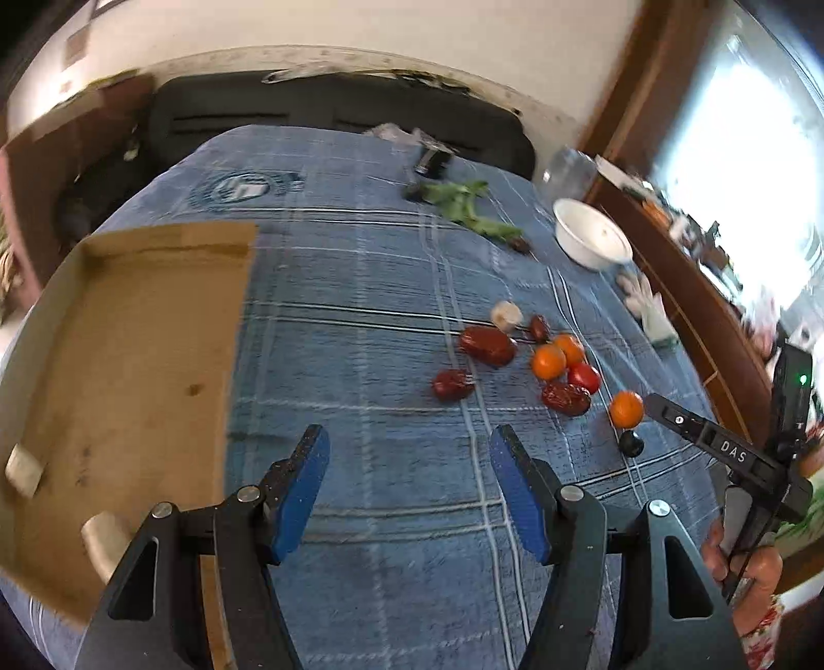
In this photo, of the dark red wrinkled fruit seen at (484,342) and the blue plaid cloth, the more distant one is the dark red wrinkled fruit.
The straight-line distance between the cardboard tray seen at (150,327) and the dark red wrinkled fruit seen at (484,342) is 26.3 cm.
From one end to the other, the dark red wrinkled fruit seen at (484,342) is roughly 4.6 cm.
